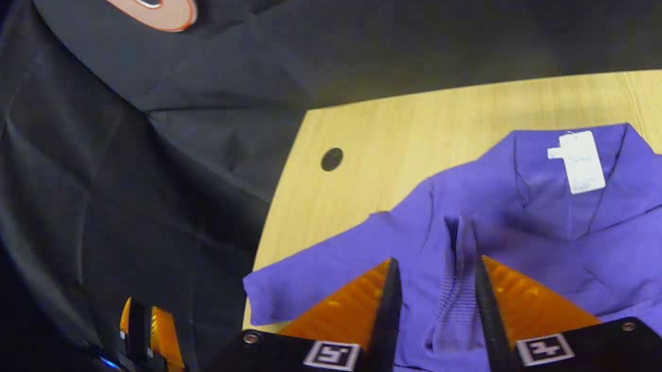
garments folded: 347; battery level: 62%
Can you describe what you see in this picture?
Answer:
A purple long-sleeved garment with a white tag lies on a light wooden table surrounded by black fabric, with orange and black gripper fingers in the foreground.
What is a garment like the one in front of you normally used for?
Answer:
It is normally worn on the body as clothing.
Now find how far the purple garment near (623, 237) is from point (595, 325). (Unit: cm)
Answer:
29.9 centimeters
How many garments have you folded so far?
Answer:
347 garments
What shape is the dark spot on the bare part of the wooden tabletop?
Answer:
Round, like an oval
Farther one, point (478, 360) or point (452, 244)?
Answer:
point (452, 244)
